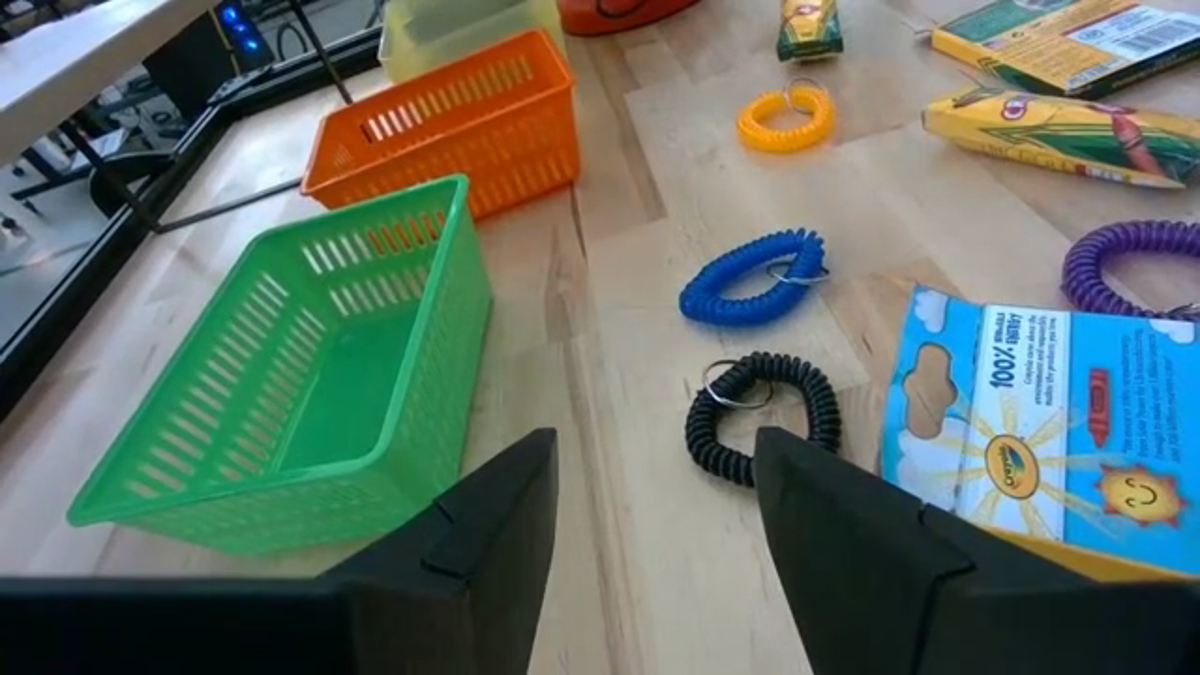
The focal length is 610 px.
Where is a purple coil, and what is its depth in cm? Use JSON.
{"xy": [1139, 235], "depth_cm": 20.2}
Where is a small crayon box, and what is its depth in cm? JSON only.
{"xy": [1118, 143], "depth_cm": 21.4}
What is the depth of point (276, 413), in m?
0.26
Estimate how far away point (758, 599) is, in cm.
16.5
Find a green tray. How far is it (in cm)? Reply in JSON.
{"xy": [285, 449], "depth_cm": 25.7}
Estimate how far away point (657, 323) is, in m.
0.25
